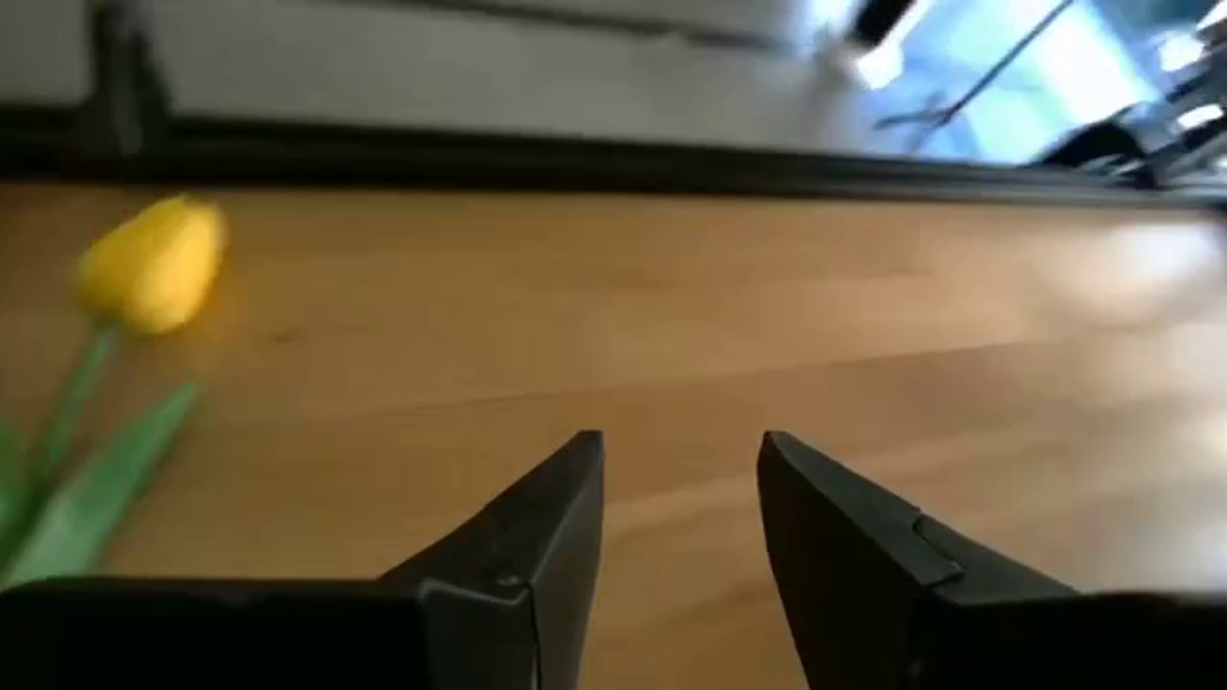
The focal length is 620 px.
From the camera, how far is the yellow tulip @ <146, 275> (mm)? Just the number.
=> 192
Actual length of the yellow tulip @ <146, 275>, please. Use mm. Just the number.
=> 47
